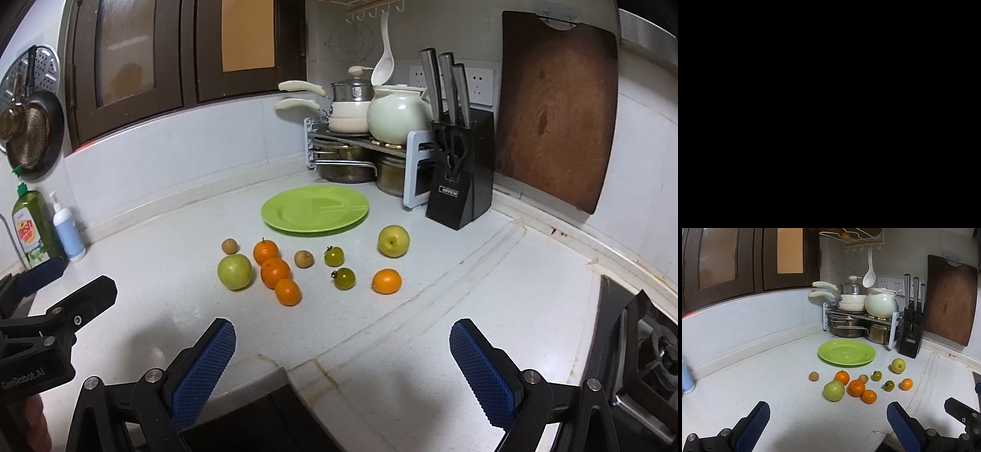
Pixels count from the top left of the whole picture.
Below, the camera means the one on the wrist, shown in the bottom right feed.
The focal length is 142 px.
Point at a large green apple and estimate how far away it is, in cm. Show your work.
Pixel: (834, 390)
Edges: (825, 398), (842, 383)
Size in the image = √((842 - 825)² + (398 - 383)²) = 23 px
Actual size ≈ 5.2 cm
Distance from the camera = focal length · actual size / size in the image = 142 · 5.2 / 23 = 32.1 cm
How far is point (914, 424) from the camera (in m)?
0.07
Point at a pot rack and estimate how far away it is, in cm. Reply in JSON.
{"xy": [860, 316], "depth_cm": 60.6}
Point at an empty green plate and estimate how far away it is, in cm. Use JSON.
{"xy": [846, 352], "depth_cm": 55.8}
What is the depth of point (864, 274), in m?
0.64
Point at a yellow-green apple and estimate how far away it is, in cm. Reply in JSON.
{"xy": [898, 365], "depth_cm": 41.0}
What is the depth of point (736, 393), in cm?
34.5
